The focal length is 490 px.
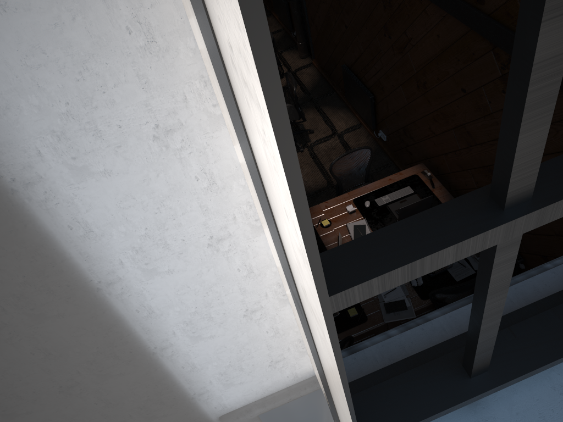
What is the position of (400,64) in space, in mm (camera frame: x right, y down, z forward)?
(1394, -1716, 5712)

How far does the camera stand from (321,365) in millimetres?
1014

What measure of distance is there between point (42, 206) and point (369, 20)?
5.82 meters

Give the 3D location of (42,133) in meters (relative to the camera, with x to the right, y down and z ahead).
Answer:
(-0.44, -0.14, 0.90)

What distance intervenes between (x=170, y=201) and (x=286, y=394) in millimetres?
1174

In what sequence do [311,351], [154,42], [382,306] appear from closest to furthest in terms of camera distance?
[154,42], [311,351], [382,306]

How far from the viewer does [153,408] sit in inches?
66.6

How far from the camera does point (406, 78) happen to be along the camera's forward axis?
5702 mm

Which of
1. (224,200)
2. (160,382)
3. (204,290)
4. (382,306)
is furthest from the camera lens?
(382,306)

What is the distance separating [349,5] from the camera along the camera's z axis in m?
6.51

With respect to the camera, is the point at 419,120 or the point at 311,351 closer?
the point at 311,351

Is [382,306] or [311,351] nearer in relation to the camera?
[311,351]

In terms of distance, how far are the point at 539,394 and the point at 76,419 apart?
1557 millimetres

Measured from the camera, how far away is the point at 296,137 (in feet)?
25.8

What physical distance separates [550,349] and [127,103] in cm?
144

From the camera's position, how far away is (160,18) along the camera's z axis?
83cm

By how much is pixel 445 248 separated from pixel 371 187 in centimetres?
496

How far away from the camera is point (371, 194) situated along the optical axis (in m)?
5.72

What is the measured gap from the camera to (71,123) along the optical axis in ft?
2.98

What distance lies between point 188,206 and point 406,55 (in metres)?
4.95

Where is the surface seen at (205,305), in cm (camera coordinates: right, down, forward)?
(-22, 27, 140)

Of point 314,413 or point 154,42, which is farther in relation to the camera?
point 314,413

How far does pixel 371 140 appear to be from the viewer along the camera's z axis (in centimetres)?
747
